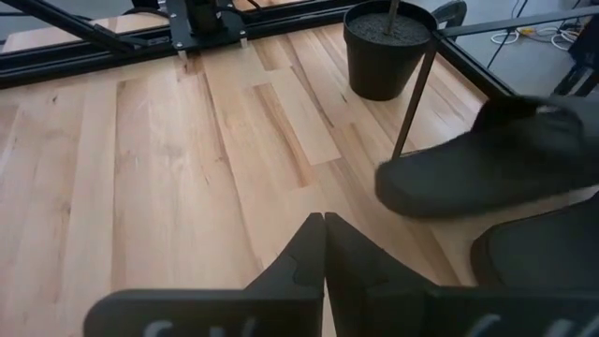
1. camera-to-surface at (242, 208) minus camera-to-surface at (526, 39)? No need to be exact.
-180 cm
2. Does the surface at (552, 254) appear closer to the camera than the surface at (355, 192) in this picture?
yes
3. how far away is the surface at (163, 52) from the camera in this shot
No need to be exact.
52 cm
